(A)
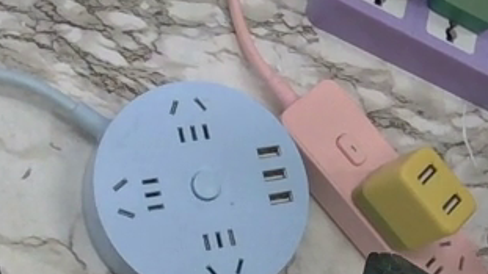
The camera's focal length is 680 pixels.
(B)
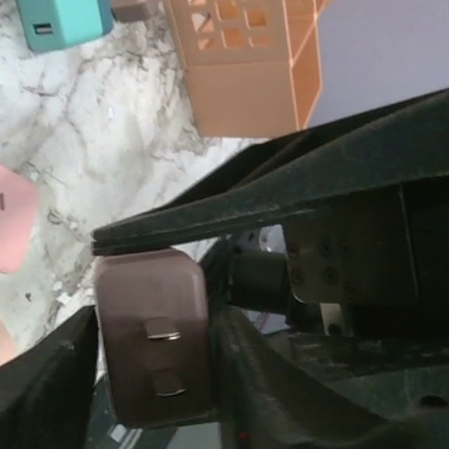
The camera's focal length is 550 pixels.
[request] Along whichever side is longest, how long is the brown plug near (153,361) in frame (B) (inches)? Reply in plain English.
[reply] In the real world, the longest dimension of the brown plug near (153,361) in frame (B) is about 1.7in.
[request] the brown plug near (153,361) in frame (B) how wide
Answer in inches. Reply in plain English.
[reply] The true width of the brown plug near (153,361) in frame (B) is 1.0in.
